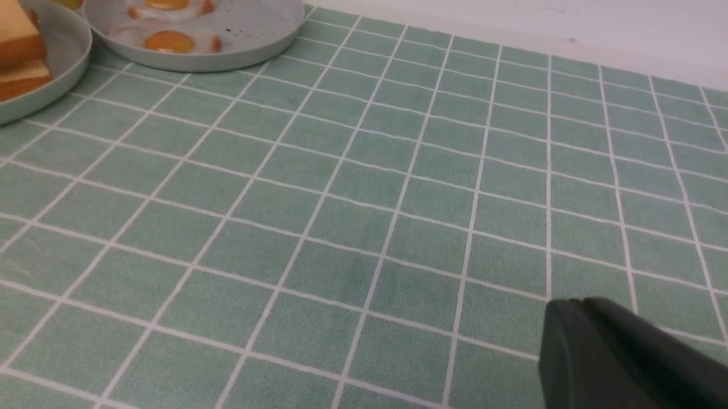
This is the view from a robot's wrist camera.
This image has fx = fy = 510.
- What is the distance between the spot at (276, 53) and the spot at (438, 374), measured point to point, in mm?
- 316mm
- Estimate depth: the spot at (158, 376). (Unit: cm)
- 23cm
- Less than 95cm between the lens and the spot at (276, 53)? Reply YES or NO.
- YES
